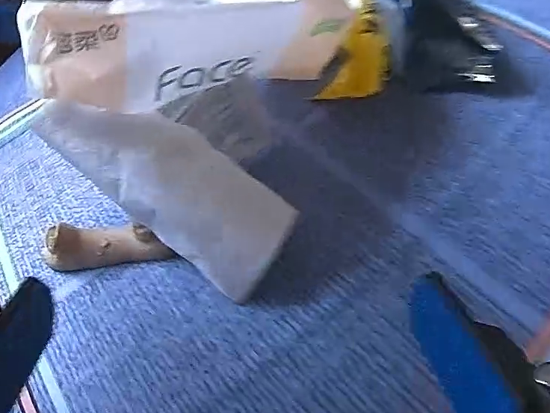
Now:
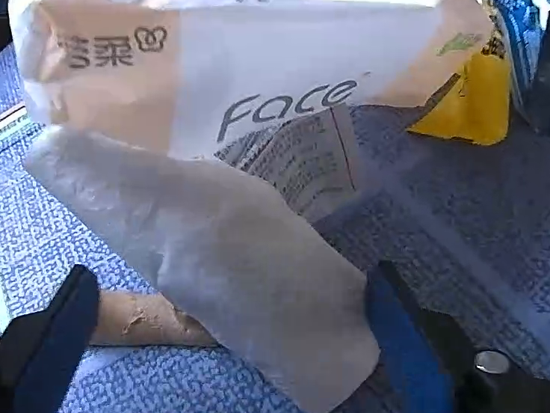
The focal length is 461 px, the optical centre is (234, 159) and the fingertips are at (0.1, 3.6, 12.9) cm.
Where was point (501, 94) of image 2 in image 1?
[373, 60]
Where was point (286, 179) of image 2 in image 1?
[211, 130]
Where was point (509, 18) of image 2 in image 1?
[390, 4]
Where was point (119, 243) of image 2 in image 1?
[94, 173]
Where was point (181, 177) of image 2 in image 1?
[132, 127]
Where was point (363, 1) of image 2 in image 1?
[253, 2]
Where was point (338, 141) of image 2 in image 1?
[248, 105]
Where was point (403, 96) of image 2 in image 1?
[295, 70]
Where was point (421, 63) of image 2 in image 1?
[298, 42]
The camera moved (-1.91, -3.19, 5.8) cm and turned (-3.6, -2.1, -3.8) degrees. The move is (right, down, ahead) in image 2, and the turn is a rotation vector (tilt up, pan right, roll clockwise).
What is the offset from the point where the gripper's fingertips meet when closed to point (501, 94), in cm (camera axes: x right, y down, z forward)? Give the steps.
In image 1: (373, 60)
Lens distortion: too large to triangulate
Depth by eye ≈ 15.0 cm
Right of the camera ≈ 9.9 cm
Down from the camera ≈ -2.4 cm
From the fingertips = (right, down, depth) - fingertips = (9.9, -2.4, 15.0) - (0.1, 3.6, 12.9) = (9.8, -6.0, 2.1) cm
Between the fingers? no
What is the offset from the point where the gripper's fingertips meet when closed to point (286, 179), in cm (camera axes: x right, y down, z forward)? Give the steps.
In image 1: (211, 130)
Lens distortion: small
Without the rotation = (211, 130) rotated by (3.6, 2.1, 3.8) degrees = (231, 100)
Shift in y = 100 - 179 = -79 px
Pixels from centre = 100 - 159 = -59 px
Depth = (focal length · move down - pixels from centre · move ahead) / shift = (461 · (-3.19) - (-59) · 5.8) / (-79) = (-1470.59 - (-342.2)) / (-79) = -1128.39 / (-79) = 14.3 cm
Right of the camera = (x - centre x) · depth / focal length = (286 - 234) · 14.3 / 461 = 1.6 cm
Down from the camera = (y - centre y) · depth / focal length = (179 - 159) · 14.3 / 461 = 0.6 cm
From the fingertips = (right, down, depth) - fingertips = (1.6, 0.6, 14.3) - (0.1, 3.6, 12.9) = (1.5, -3.0, 1.4) cm
Between the fingers? no
